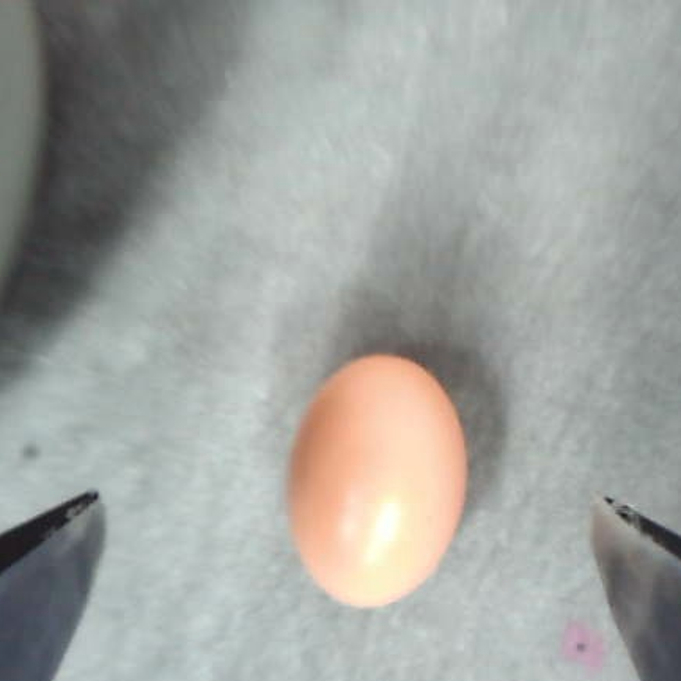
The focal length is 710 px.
Query: how far the egg @ (376, 472) from gripper fingers
Result: 1.0 inches
